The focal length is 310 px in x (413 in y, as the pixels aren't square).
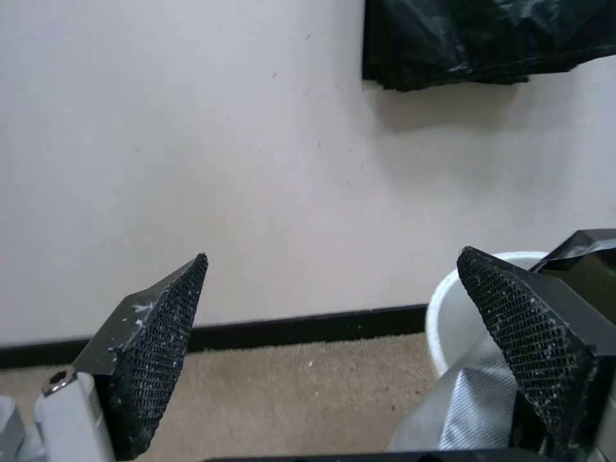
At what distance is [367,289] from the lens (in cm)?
66.3

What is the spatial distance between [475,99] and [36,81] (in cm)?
76.2

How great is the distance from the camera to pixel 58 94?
539mm

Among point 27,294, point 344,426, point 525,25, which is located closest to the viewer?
point 525,25

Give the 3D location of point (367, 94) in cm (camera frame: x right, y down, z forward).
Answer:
(10.5, -18.2, 54.2)

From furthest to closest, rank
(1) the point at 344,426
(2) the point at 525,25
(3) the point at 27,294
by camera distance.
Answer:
(3) the point at 27,294 > (1) the point at 344,426 > (2) the point at 525,25

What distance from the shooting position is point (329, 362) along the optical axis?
64.9cm

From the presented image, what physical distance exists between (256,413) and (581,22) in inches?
27.06

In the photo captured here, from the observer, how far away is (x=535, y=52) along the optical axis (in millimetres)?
447

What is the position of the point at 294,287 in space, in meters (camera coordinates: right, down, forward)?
(-0.027, 0.084, 0.660)

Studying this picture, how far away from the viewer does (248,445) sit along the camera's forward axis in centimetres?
53.2

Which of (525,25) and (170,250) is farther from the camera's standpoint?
(170,250)

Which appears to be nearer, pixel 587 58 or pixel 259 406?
pixel 587 58

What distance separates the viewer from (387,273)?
65.2cm

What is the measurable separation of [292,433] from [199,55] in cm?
51.0

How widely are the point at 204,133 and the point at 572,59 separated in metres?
0.588

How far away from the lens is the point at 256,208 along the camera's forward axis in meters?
0.605

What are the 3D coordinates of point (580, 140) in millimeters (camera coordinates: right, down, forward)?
(501, -130, 568)

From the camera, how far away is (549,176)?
59.0 centimetres

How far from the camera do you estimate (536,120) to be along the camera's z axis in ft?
1.828

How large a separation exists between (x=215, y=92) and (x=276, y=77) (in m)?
0.109

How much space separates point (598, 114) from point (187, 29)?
726mm
